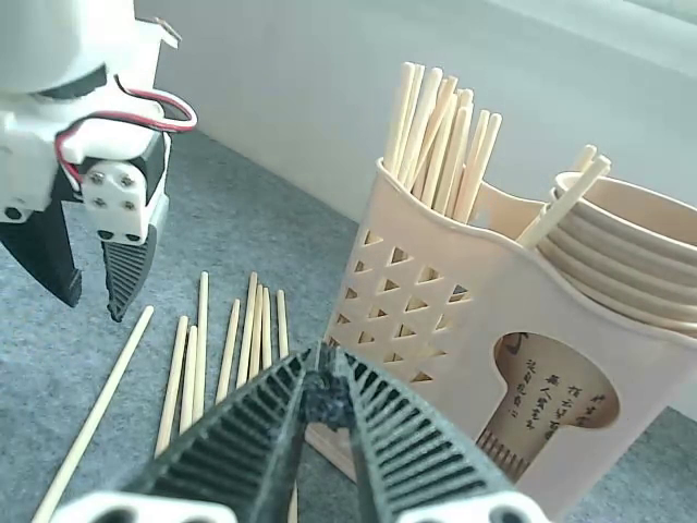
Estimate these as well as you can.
**Give an estimate of the distance between the surface at (x=618, y=211) and the basket @ (x=437, y=317). Measure in millimeters.**
93 millimeters.

**Estimate the camera's range to the basket @ (x=437, y=317). Measure in millimeters.**
208 millimeters.

**What depth would a depth sensor at the camera report for the surface at (x=608, y=101) (millimeters)?**
395 millimeters.

**Estimate how far from the lens the surface at (x=236, y=317) is. Measure in millimeters.**
335 millimeters.

